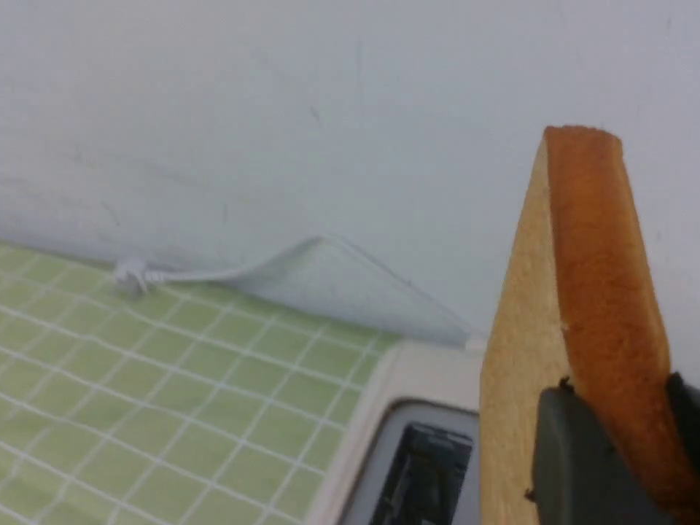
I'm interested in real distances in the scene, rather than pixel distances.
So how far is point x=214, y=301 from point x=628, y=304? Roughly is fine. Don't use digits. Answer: twenty-three inches
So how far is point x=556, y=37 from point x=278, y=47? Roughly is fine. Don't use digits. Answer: eight inches
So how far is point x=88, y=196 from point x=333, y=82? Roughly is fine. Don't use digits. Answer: fourteen inches
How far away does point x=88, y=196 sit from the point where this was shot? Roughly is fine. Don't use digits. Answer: twenty-eight inches
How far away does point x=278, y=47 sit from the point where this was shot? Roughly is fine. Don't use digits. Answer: nineteen inches
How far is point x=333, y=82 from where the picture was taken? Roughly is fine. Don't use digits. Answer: nineteen inches
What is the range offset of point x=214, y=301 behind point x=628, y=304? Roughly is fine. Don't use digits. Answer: twenty-one inches
